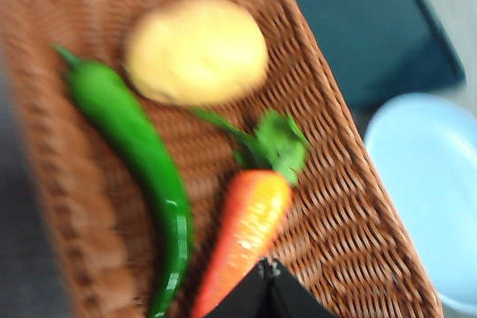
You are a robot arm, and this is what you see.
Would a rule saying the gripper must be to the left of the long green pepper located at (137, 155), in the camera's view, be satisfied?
No
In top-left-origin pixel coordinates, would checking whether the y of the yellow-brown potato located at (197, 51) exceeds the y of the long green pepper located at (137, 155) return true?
No
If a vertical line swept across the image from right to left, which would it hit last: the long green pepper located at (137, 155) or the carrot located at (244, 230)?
The long green pepper
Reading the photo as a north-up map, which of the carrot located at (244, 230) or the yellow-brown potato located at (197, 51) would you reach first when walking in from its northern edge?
The yellow-brown potato
